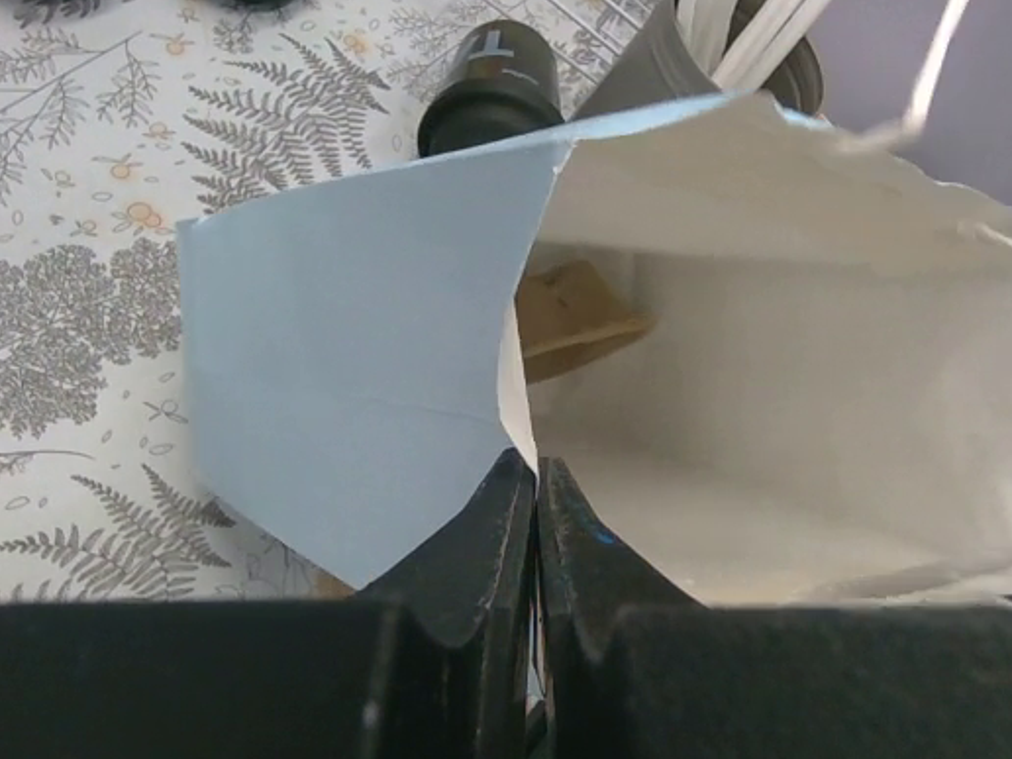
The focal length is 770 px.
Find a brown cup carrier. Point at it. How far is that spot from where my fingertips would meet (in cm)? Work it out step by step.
Where the fingertips would meet: at (534, 471), depth ≈ 14.9 cm
Brown cup carrier: at (571, 320), depth ≈ 32.7 cm
Ahead = object depth − fingertip depth = 32.7 − 14.9 = 17.8 cm
Right of the fingertips ≈ 1.4 cm
Down from the fingertips ≈ -4.2 cm
Straight-line distance = √(ahead² + right² + down²) = √(17.8² + 1.4² + (-4.2)²) = 18.3 cm
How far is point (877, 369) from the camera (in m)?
0.269
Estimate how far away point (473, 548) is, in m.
0.094
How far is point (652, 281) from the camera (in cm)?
31.9
